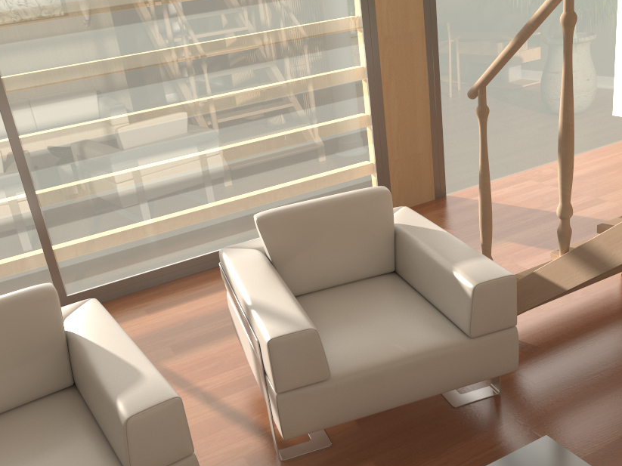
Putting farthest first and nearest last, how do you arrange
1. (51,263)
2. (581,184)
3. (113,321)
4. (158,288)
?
1. (581,184)
2. (158,288)
3. (51,263)
4. (113,321)

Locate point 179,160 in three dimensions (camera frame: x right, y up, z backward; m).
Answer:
(-0.76, 0.42, -3.87)

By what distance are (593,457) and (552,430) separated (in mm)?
179

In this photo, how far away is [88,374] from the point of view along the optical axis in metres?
2.06

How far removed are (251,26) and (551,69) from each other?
2.39 m

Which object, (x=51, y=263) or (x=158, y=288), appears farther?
(x=158, y=288)

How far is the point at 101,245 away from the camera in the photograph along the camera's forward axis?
149 inches

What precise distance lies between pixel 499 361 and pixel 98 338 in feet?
4.53

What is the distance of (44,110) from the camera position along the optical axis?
3473 millimetres

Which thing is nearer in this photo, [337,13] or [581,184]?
[337,13]

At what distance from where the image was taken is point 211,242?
4096 mm

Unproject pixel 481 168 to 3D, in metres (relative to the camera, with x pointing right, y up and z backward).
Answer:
(0.68, 0.26, -2.69)

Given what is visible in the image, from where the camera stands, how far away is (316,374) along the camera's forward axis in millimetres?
2141

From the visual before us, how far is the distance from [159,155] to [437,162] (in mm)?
1970

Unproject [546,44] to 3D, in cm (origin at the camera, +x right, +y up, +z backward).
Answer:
(170, 136, -490)

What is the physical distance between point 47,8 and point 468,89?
2.75 m

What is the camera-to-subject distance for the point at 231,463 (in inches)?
94.9

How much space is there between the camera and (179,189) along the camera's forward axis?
154 inches

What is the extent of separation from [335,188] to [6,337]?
2579mm

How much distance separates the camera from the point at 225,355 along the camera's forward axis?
123 inches

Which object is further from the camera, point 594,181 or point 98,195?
point 594,181

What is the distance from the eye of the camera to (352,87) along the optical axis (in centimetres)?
426

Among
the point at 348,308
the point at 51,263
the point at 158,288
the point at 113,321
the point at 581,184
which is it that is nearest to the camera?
the point at 113,321
